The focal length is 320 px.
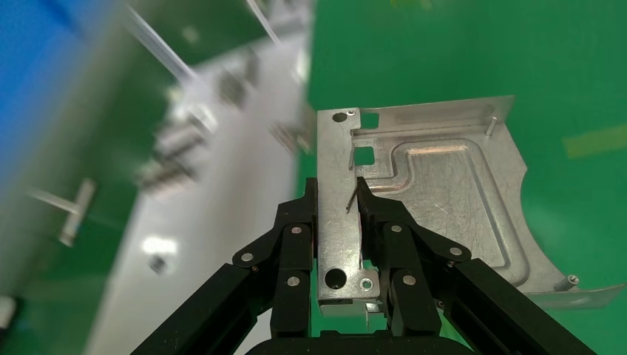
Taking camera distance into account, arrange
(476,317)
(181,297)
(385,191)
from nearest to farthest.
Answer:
1. (476,317)
2. (385,191)
3. (181,297)

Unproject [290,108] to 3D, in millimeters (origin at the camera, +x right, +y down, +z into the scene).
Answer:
(-32, -102, 447)

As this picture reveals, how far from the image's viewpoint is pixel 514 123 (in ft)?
1.035

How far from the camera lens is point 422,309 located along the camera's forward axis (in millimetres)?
85

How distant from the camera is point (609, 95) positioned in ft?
0.965

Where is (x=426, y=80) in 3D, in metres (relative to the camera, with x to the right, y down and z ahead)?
(0.133, -0.120, 0.380)

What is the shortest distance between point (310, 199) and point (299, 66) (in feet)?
1.242

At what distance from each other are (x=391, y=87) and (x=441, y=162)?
218mm

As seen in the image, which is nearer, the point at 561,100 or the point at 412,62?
the point at 561,100

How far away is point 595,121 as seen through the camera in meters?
0.288

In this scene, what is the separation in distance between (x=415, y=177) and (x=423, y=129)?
3.9cm

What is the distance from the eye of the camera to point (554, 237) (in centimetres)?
25.9

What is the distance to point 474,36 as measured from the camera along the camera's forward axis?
0.382 metres

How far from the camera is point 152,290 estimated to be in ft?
1.306

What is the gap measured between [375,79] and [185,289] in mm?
347

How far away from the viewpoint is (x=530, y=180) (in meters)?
0.286

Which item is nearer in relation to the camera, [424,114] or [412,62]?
[424,114]

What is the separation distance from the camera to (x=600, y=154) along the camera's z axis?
274mm

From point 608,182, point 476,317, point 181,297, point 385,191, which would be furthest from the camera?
point 181,297

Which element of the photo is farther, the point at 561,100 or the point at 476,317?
the point at 561,100

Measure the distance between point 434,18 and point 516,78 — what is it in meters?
0.146

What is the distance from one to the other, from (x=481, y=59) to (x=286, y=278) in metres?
0.372

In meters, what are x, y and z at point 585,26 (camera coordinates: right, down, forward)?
(0.284, -0.162, 0.334)
